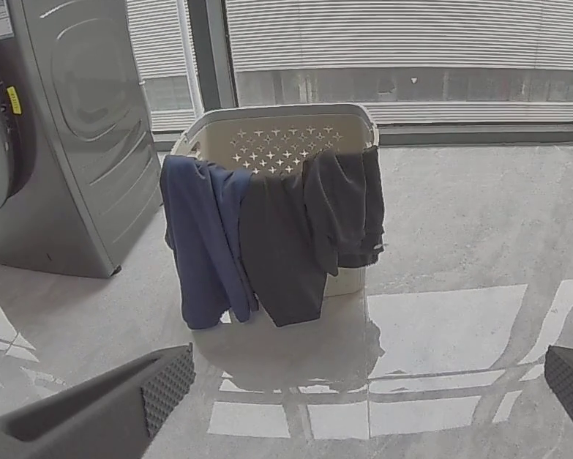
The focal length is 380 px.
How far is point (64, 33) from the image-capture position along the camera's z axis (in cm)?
69.3

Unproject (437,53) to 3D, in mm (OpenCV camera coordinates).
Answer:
(539, -637, 1210)

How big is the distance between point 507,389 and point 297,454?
37.9 centimetres

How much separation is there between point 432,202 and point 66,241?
3.218ft

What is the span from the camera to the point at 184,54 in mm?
1327

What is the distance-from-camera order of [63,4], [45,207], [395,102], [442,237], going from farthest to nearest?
[395,102] > [442,237] > [45,207] > [63,4]

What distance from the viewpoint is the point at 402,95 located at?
133.6cm

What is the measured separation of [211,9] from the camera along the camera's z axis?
1124mm

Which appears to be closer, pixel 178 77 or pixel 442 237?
pixel 442 237

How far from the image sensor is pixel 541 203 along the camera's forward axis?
38.95 inches

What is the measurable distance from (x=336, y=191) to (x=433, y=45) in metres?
0.946

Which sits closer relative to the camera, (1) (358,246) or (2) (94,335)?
(1) (358,246)

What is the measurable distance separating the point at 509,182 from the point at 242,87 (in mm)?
1034

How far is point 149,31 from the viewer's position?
1287 mm

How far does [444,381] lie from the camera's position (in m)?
0.646

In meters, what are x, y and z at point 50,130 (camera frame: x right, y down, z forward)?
(-0.486, -0.180, 0.713)

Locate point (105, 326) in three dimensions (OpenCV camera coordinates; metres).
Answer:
(-0.413, 0.227, 0.851)

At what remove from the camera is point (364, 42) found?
1231 millimetres

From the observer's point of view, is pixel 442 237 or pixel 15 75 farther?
pixel 442 237

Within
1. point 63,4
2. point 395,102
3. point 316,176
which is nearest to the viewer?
point 316,176

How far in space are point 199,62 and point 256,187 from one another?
2.541 feet

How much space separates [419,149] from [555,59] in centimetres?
66.8

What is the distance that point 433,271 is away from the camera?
85.9cm
